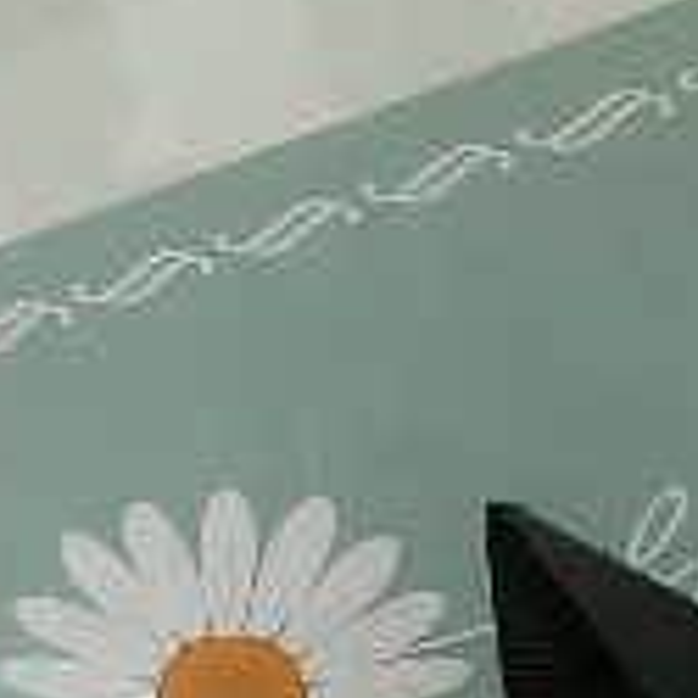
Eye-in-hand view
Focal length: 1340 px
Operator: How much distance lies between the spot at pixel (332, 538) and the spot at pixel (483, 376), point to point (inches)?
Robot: 2.2 inches
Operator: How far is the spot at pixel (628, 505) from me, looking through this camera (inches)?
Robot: 12.8 inches
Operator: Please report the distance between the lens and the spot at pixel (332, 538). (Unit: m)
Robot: 0.326 metres
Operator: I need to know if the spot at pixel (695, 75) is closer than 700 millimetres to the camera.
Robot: Yes
